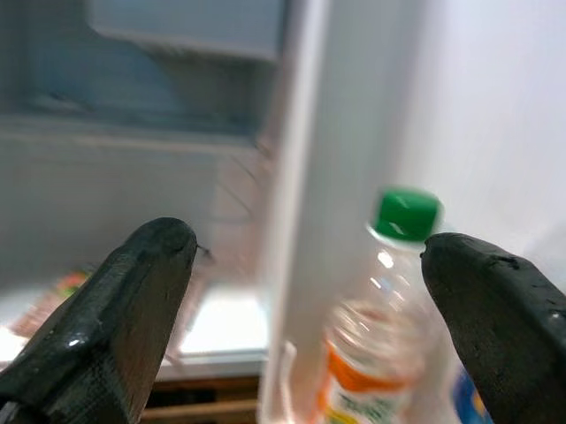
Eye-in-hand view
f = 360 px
- estimated depth of the green-capped bottle at <380, 309>: 0.170 metres.
- estimated depth of the spot at <436, 20>: 0.172 metres.
- estimated depth of the spot at <141, 14>: 0.327 metres.
- estimated depth of the spot at <160, 228>: 0.086 metres.
- estimated depth of the spot at <533, 344>: 0.061 metres.
